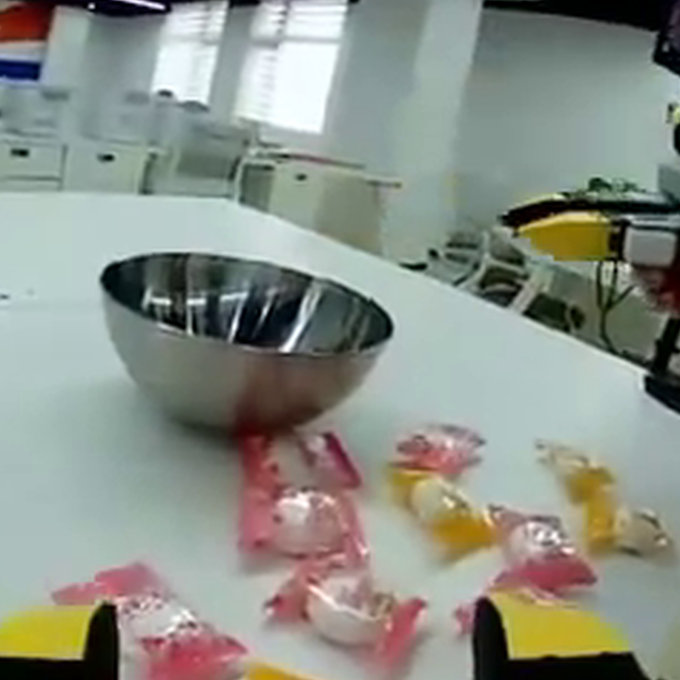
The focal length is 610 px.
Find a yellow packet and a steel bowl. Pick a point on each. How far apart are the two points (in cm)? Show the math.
Yellow packet: at (454, 520), depth ≈ 32.6 cm
Steel bowl: at (262, 365), depth ≈ 32.3 cm
Offset across the image ≈ 14.2 cm
Depth offset = 32.6 - 32.3 = 0.3 cm
Total distance = √(offset across the image² + depth offset²) = √(14.2² + 0.3²) = 14.2 cm
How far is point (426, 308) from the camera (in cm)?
82.8
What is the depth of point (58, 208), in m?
0.995
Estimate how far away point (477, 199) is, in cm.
337.5
